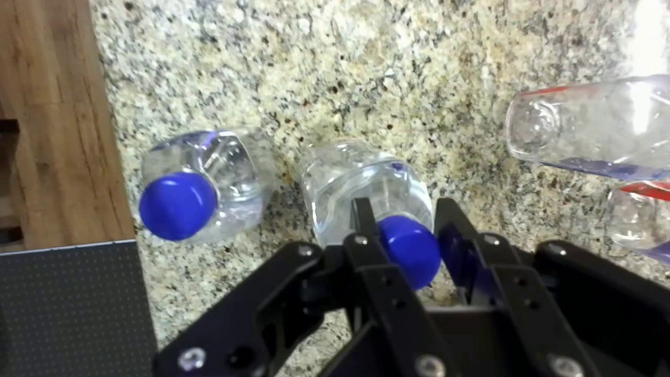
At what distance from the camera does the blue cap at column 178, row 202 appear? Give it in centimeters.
Its depth is about 17.4 cm.

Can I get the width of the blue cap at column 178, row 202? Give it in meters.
Roughly 0.033 m.

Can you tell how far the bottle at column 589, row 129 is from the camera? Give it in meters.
The camera is 0.246 m from the bottle at column 589, row 129.

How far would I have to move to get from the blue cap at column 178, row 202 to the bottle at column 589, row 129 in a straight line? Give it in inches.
Roughly 9.8 in.

